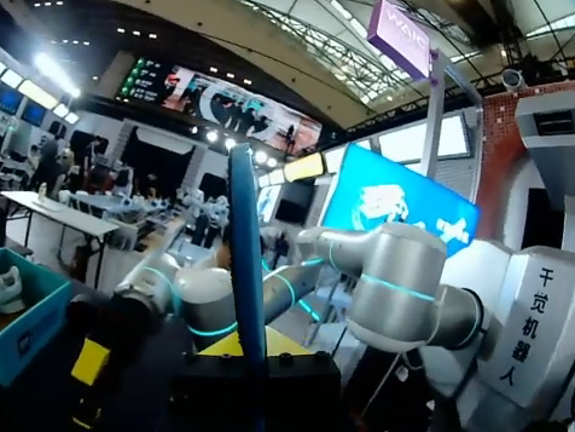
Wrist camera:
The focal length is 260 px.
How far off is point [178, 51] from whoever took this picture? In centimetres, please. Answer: 500.0 cm
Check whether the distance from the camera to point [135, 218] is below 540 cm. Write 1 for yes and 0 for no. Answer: 1
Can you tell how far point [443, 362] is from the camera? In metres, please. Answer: 0.410 m
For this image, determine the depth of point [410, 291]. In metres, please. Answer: 0.298 m
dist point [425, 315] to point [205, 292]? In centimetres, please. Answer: 33.9 cm
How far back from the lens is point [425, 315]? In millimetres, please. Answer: 301 mm
